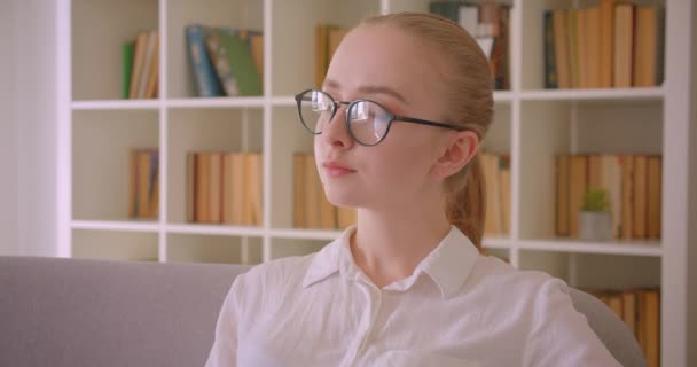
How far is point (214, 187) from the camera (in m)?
2.842
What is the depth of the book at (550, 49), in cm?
245.1
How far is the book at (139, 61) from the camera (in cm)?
303.4
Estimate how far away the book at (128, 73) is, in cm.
307.6
